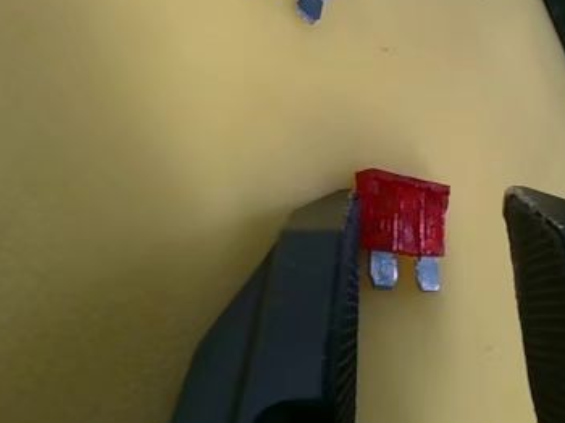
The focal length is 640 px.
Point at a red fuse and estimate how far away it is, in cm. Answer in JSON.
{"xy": [402, 209], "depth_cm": 10.3}
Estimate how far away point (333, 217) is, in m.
0.082
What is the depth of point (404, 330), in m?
0.107
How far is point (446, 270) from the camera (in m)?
0.120
